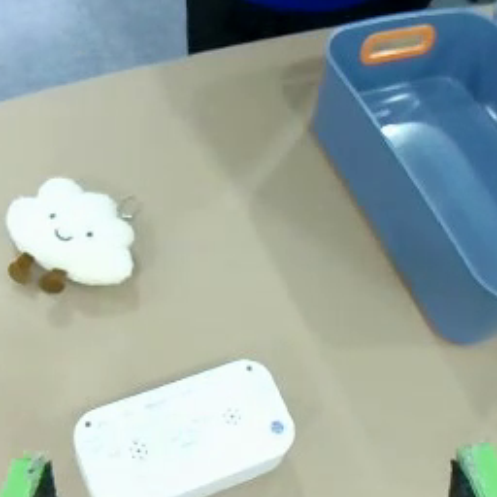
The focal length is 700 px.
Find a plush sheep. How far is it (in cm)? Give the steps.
Pixel: (72, 228)
Opposite edges: (13, 237), (133, 232)
Size in pixels = sqrt((133 - 13)^2 + (237 - 232)^2) = 120 px
True size ≈ 9.0 cm
Distance = focal length * true size / size in pixels = 700 * 9.0 / 120 = 52.5 cm
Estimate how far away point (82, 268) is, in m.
0.50
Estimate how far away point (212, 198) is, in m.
0.58
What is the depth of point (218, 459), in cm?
43.0
